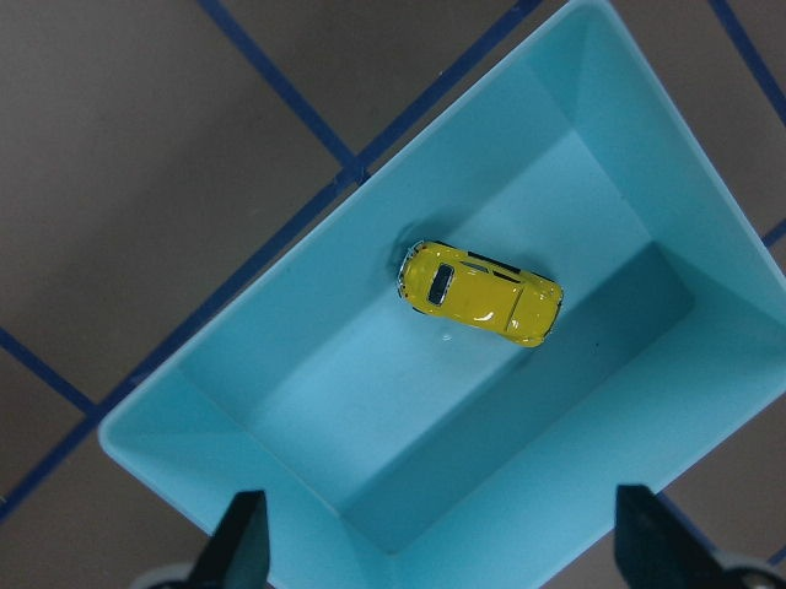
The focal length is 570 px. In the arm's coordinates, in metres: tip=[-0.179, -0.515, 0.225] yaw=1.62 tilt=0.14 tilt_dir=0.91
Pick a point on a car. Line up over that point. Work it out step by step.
Car: pixel (464, 287)
Where the gripper would land: (376, 313)
Error right in the picture ~ 0.051 m
Error up in the picture ~ 0.023 m
Picture right, in the arm's axes = (cos(yaw), sin(yaw)) = (cos(1.62), sin(1.62)) = (-0.049, 0.999)
Picture up, in the arm's axes = (-sin(yaw), cos(yaw)) = (-0.999, -0.049)
Move = error right * picture right + error up * picture up = 0.051 * (-0.049, 0.999) + 0.023 * (-0.999, -0.049) = (-0.025, 0.050) m
New position = tip + move = (-0.179, -0.515) + (-0.025, 0.050) = (-0.204, -0.465) m
Distance to move = sqrt((-0.025)**2 + 0.050**2) = 0.056 m
Lined up before the move (within 0.02 m)? 0.056 >= 0.02, so no
